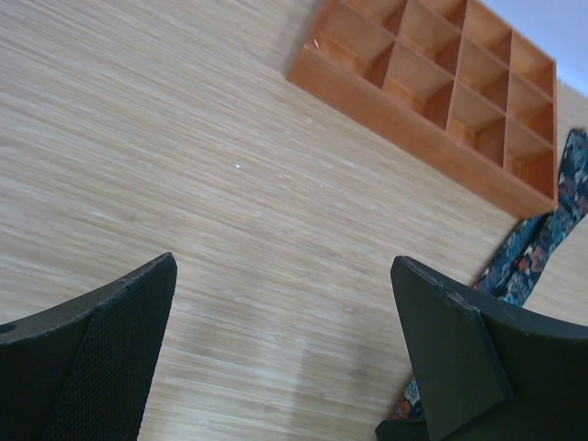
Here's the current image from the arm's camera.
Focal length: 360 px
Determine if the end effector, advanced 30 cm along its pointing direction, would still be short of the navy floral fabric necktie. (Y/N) N.
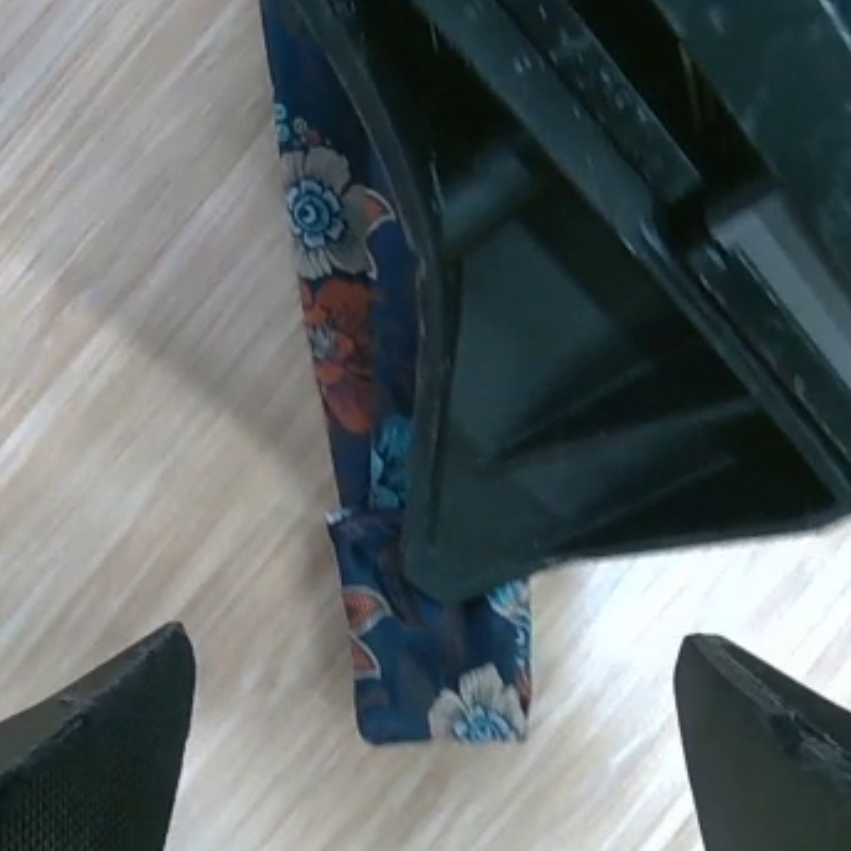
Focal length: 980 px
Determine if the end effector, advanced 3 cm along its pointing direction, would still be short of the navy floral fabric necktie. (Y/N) N.
